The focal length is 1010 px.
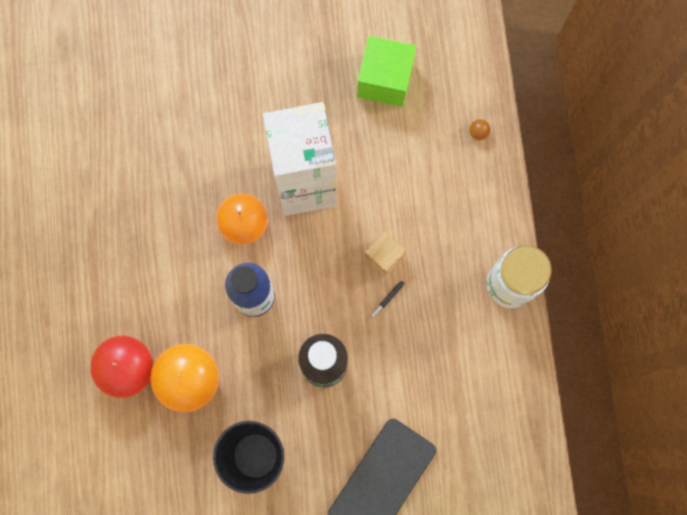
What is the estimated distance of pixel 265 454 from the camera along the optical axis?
1.22 metres

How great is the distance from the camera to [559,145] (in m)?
2.16

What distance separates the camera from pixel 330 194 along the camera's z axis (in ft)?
3.98

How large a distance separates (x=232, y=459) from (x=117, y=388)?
0.16m

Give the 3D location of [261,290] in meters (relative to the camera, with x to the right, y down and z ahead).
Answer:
(-0.094, 0.038, 1.151)

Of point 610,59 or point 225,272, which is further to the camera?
point 610,59

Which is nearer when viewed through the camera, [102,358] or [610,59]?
[102,358]

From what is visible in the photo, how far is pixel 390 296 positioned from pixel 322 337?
141 mm

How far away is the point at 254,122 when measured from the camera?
1.30 meters

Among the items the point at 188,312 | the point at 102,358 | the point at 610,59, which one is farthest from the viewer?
the point at 610,59

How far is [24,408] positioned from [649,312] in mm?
1078

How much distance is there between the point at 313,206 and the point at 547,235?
0.98 m

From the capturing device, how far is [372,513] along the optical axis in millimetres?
1203

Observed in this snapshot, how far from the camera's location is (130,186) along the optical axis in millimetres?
1282

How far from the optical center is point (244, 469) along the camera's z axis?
3.986 ft

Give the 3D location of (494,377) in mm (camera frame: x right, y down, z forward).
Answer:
(184, 147, 1241)

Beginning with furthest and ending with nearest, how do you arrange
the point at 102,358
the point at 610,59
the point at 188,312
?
the point at 610,59 > the point at 188,312 > the point at 102,358

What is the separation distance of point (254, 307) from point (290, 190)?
0.14m

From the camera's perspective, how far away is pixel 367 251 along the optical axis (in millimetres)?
1231

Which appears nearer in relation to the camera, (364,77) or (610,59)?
(364,77)

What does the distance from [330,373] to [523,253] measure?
10.15 inches

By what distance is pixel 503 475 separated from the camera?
121.9 cm

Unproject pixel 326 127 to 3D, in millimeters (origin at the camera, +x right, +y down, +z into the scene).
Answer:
(-18, -141, 1093)
